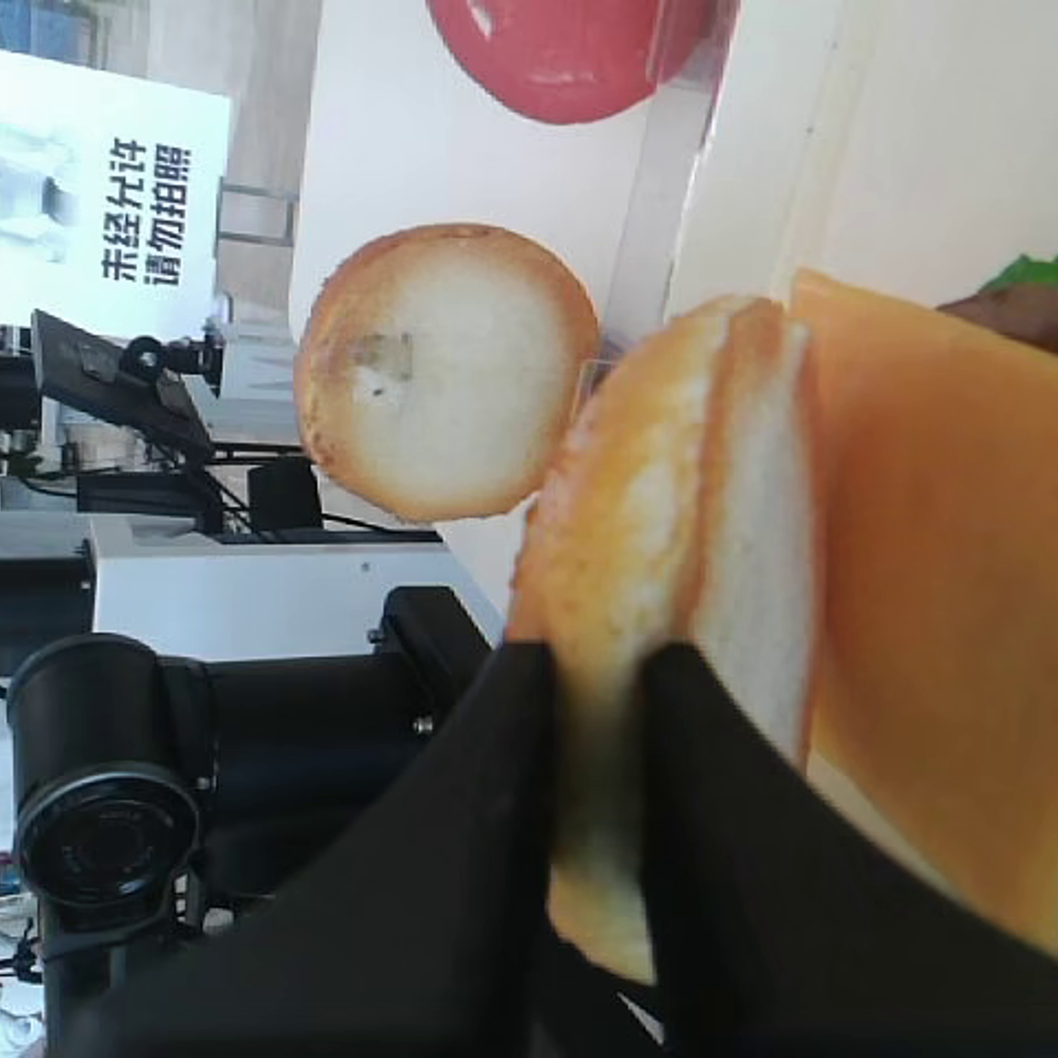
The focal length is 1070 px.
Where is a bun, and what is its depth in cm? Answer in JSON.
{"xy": [448, 342], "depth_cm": 31.7}
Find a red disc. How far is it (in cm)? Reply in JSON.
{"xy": [560, 60], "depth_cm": 28.6}
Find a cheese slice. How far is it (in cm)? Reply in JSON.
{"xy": [1030, 505], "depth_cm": 14.9}
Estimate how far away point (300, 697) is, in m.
0.450
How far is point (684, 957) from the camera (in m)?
0.086
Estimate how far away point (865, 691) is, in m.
0.181
